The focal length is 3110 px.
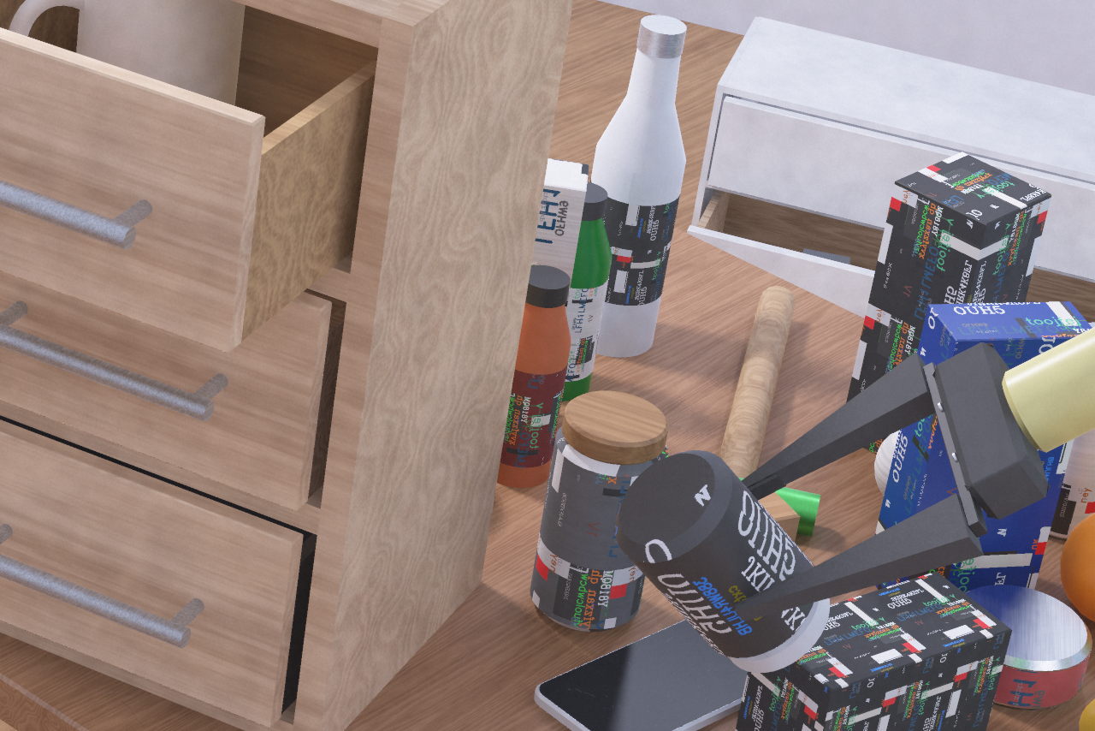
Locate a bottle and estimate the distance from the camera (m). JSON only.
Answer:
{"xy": [537, 381], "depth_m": 1.894}

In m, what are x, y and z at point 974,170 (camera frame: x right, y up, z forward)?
(0.272, 0.124, 1.982)

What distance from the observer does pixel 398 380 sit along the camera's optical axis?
62.65 inches

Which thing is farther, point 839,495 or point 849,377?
point 849,377

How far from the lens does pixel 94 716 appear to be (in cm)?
167.0

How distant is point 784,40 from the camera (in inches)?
123.84

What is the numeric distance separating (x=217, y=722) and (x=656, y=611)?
0.291 metres

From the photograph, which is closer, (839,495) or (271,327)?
(271,327)

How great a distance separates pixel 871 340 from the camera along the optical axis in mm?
2004

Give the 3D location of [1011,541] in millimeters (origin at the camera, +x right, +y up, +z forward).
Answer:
(278, -105, 1868)

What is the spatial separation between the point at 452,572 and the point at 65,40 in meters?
0.377

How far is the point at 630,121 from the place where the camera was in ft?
6.633

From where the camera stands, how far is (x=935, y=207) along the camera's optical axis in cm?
193.8

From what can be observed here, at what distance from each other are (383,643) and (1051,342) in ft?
1.396

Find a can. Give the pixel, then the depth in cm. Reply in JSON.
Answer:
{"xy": [1037, 647], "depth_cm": 179.5}

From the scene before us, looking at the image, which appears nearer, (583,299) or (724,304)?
(583,299)

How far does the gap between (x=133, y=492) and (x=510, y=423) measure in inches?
13.58

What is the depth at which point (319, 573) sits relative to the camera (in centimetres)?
161.2

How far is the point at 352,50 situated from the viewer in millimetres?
1596
